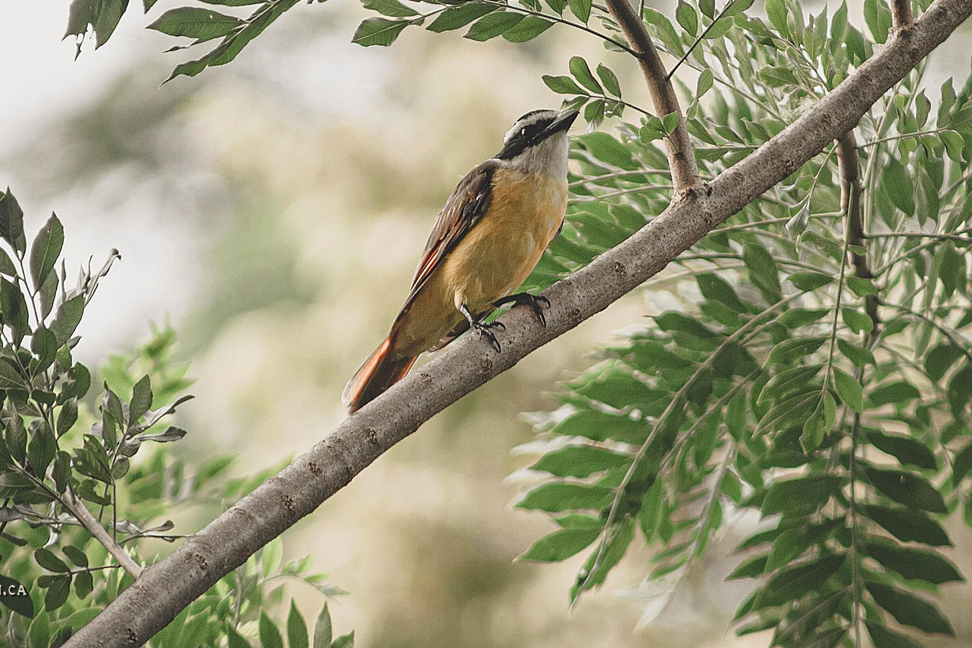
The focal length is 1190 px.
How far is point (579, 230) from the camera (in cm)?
61.0
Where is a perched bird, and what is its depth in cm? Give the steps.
Pixel: (478, 251)
Edge pixels: (354, 410), (576, 112)
Size in pixels = sqrt((576 - 354)^2 + (410 - 112)^2) = 372 px
Real size: about 21.0 cm
Distance from the camera = focal length * real size / size in pixels = 1190 * 21.0 / 372 = 67.2 cm
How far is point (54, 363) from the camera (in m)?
0.452
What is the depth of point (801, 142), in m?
0.479
